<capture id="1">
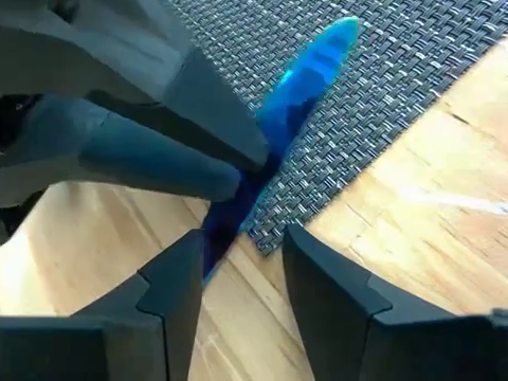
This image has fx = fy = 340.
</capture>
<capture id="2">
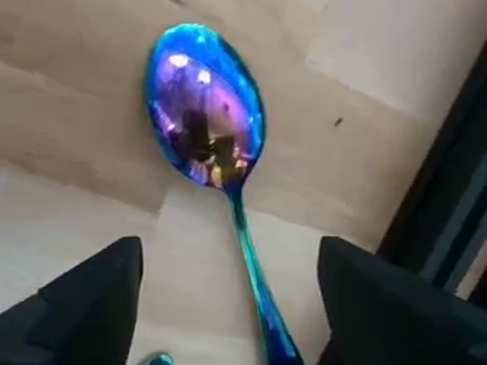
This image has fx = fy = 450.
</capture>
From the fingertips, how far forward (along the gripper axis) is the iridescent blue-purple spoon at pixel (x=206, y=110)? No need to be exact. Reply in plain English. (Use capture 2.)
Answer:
Estimated 3 centimetres.
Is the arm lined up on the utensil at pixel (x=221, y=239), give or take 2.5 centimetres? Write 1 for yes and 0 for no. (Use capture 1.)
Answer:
1
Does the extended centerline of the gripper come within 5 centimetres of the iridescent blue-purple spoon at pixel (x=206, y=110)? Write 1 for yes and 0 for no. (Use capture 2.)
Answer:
1
